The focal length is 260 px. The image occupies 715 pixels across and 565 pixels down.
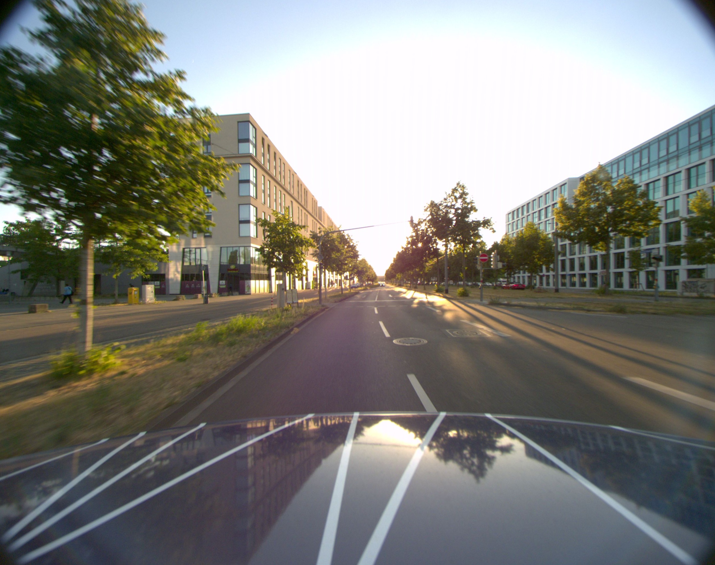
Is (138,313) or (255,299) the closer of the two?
(138,313)

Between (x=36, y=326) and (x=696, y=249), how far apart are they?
4561cm

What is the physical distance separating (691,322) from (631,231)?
52.7 feet

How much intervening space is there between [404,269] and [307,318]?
5133 cm

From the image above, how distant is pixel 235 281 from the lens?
36.2 meters

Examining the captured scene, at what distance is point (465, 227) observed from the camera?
1910cm

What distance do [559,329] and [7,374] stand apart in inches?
550

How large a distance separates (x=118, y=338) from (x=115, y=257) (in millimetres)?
16117

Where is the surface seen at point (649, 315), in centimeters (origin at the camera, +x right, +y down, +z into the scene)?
(1136, 131, 998)

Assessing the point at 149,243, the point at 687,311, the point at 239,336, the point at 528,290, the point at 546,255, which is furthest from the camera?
the point at 528,290

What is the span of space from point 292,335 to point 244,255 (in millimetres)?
31914

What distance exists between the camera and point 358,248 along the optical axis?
3306 centimetres

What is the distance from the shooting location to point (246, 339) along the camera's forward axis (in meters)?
7.11

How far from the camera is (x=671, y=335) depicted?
6842 mm

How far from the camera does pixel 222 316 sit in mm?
14841

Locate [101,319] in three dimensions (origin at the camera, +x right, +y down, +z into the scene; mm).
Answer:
(-12934, 1890, 12858)

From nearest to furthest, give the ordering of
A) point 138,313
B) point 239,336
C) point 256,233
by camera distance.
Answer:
point 239,336
point 138,313
point 256,233

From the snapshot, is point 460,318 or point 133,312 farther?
point 133,312

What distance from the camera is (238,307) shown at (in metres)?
19.6

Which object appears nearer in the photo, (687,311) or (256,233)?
(687,311)

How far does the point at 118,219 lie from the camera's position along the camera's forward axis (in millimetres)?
3903

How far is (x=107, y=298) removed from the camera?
100ft

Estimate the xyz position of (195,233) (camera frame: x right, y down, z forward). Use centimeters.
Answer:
(-293, -87, 462)
